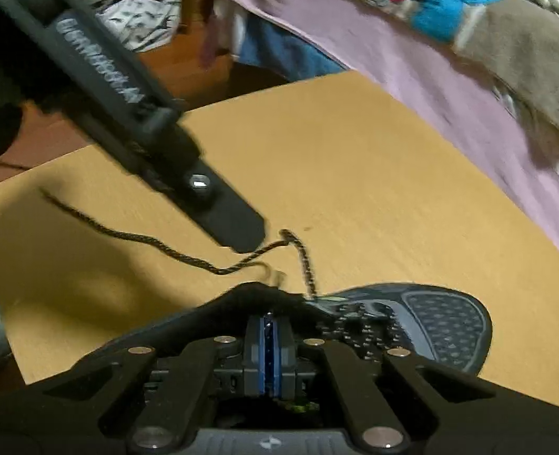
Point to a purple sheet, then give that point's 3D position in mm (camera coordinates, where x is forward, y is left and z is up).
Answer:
[456,86], at (473, -244, 193)

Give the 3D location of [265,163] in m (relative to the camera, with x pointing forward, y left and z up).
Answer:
(0.358, 0.013, 0.059)

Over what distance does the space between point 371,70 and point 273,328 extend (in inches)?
20.80

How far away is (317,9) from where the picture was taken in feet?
1.854

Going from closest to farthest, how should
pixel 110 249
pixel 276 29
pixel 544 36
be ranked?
pixel 110 249, pixel 544 36, pixel 276 29

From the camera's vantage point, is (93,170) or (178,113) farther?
(93,170)

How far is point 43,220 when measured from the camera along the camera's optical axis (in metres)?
0.268

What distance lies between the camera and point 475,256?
34.4cm

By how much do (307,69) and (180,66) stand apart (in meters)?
0.555

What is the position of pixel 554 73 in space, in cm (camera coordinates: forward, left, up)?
(37.4, -34.7, 19.2)

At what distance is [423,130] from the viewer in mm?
458

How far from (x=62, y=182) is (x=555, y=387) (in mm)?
474

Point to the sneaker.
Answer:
(441, 317)

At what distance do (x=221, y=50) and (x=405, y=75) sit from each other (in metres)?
0.357

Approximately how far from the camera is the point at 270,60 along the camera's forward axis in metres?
0.657

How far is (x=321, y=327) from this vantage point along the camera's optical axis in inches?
6.19

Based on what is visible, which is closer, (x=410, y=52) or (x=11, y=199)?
(x=11, y=199)

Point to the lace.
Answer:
(178,251)

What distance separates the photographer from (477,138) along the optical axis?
47.2 cm

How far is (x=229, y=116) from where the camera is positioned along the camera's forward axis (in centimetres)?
39.2
